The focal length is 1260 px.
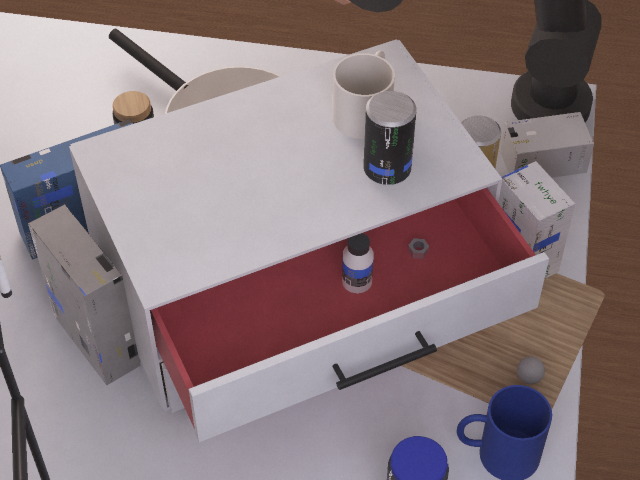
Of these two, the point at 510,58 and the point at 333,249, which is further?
the point at 510,58

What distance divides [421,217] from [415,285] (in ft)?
0.408

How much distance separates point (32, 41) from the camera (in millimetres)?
2261

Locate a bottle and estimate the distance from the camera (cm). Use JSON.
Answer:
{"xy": [357, 264], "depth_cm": 169.8}

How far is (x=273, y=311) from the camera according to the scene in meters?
1.728

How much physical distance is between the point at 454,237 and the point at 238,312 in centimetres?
33.3

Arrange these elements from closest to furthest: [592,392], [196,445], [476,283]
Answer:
[476,283]
[196,445]
[592,392]

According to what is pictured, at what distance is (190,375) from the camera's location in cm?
166.3

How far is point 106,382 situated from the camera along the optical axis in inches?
70.93

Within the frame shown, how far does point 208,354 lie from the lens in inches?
66.30

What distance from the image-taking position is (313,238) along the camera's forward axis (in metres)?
1.657

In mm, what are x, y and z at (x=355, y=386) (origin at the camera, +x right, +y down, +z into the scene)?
(51, 211, 1808)

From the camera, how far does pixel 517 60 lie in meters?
3.570

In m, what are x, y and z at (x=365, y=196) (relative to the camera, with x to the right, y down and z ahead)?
(0.062, -0.059, 1.703)

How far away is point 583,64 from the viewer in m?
1.990

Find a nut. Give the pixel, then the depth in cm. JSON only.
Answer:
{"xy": [420, 244], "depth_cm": 179.3}

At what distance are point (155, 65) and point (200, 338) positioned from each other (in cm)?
62.7

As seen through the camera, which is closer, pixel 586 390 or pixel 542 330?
pixel 542 330

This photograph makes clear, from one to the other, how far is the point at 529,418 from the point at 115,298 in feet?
1.924
